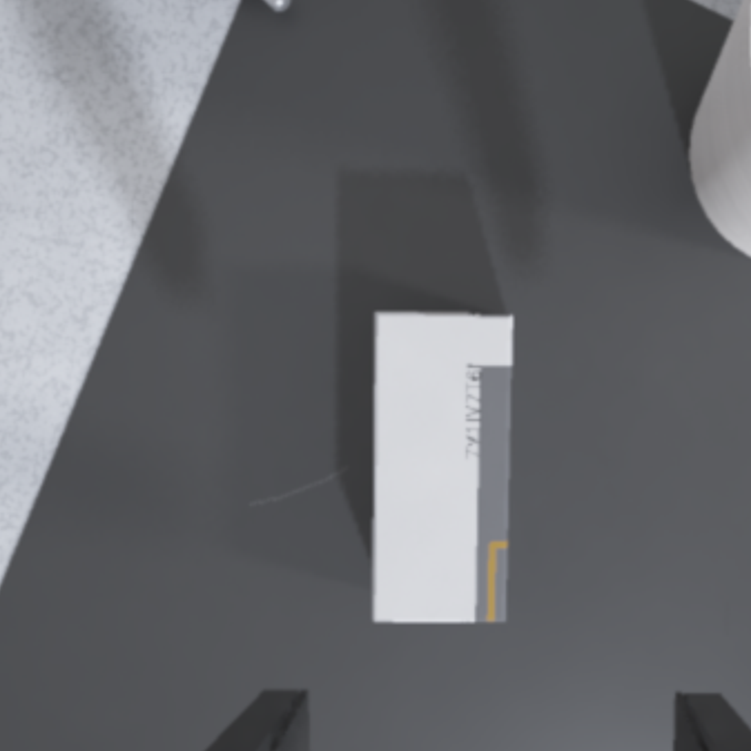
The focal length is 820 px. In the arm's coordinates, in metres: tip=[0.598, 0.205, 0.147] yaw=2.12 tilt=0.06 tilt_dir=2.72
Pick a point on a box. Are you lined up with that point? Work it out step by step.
Box: at (442, 466)
Where the gripper would land: (484, 622)
Offset right in the picture ≈ -0.012 m
Offset up in the picture ≈ 0.048 m
Picture right, in the arm's axes = (cos(yaw), sin(yaw)) = (cos(2.12), sin(2.12)) = (-0.522, 0.853)
Picture up, in the arm's axes = (-sin(yaw), cos(yaw)) = (-0.853, -0.522)
Move = offset right × picture right + offset up × picture up = -0.012 × (-0.522, 0.853) + 0.048 × (-0.853, -0.522) = (-0.035, -0.035) m
New position = tip + move = (0.598, 0.205) + (-0.035, -0.035) = (0.563, 0.170) m
Distance to move = √((-0.035)² + (-0.035)²) = 0.049 m
Lined up (within 0.02 m)? 0.049 ≥ 0.02, so no
